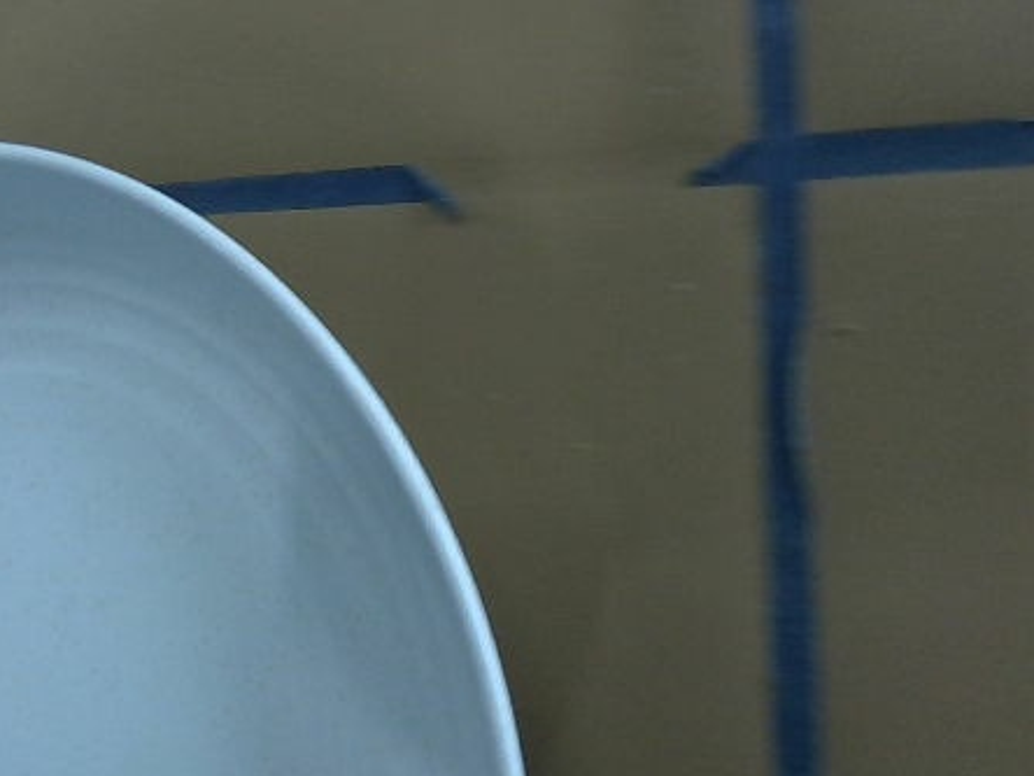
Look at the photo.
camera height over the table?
about 24.5 cm
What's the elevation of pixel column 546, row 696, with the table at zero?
about 0.0 cm
